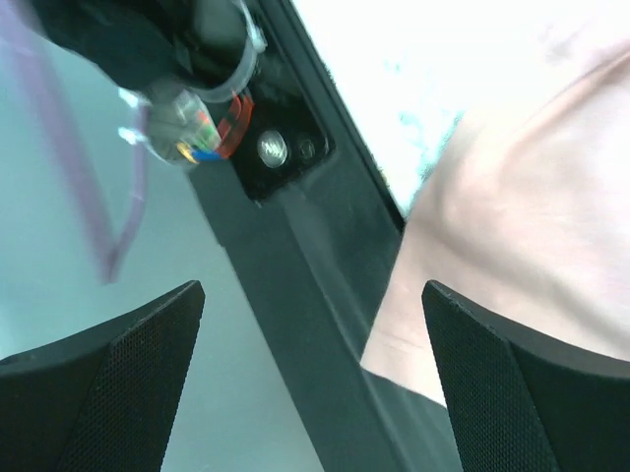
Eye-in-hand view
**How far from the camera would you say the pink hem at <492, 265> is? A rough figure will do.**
20 cm

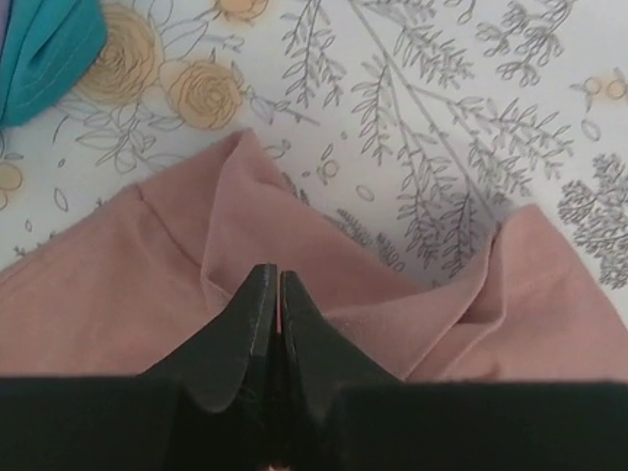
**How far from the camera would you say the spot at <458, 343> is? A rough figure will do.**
21 cm

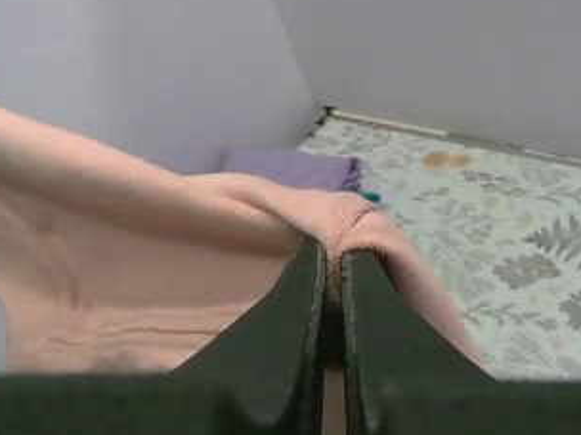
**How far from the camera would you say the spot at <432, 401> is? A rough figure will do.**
3 cm

